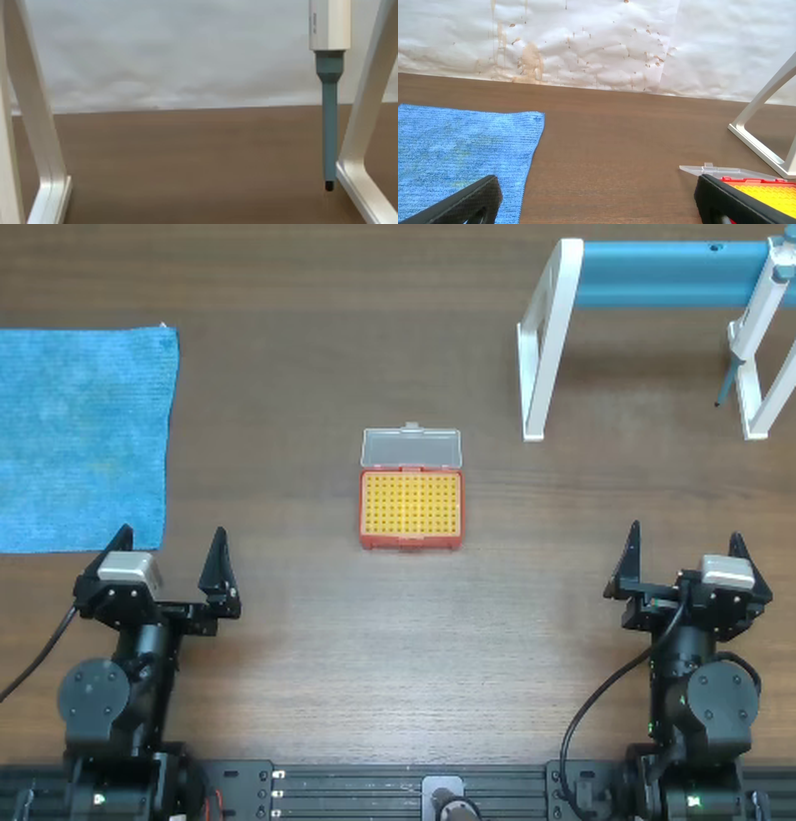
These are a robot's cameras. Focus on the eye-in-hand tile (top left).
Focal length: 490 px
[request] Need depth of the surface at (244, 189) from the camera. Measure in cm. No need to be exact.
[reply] 47
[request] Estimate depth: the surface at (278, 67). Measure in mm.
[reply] 636
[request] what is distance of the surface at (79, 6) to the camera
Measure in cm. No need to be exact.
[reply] 60
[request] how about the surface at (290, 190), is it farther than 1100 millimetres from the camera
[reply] No.
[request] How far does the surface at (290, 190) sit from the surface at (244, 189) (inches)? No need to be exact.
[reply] 2
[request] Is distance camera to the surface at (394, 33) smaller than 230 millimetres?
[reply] No.
